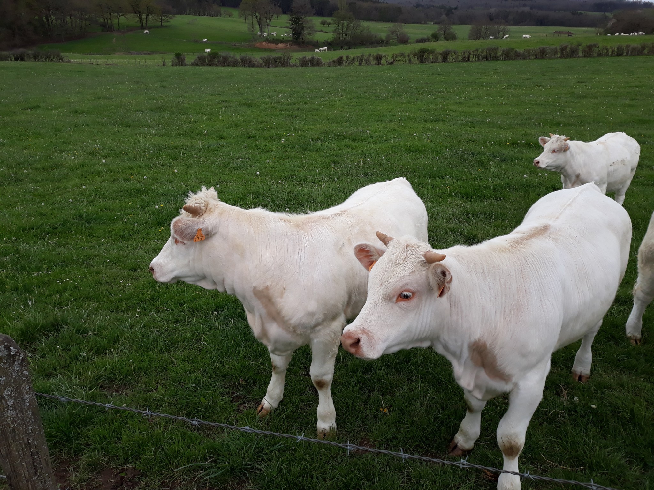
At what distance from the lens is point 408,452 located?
3922 millimetres

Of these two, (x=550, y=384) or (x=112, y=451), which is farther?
(x=550, y=384)

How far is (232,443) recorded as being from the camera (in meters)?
3.86

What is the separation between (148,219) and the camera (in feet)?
26.8

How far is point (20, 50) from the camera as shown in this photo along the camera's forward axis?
4616 centimetres

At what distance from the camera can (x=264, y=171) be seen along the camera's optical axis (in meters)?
10.7

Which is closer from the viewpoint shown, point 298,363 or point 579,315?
point 579,315

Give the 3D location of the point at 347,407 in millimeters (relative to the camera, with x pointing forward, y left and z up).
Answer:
(4379, -208, -1673)

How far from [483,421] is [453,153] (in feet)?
30.0

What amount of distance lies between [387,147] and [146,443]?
10.6 metres

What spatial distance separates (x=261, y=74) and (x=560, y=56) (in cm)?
2801

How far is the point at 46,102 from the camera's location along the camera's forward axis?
19688 mm

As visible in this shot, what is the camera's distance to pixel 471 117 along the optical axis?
1691 cm

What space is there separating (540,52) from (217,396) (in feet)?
150

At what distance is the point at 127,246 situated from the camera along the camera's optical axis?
730 centimetres

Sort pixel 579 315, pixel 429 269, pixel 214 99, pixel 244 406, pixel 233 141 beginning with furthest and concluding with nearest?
pixel 214 99
pixel 233 141
pixel 244 406
pixel 579 315
pixel 429 269

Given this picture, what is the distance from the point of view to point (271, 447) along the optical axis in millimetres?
3875

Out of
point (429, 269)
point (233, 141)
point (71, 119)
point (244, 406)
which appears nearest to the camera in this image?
point (429, 269)

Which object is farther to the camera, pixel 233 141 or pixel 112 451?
pixel 233 141

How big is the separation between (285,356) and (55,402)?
2.37 m

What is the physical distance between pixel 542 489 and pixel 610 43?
57141 mm

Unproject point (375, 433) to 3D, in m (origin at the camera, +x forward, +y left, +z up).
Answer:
(4.04, -0.46, -1.78)

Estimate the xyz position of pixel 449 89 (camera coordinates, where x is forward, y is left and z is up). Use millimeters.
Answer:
(24250, -6961, 8867)
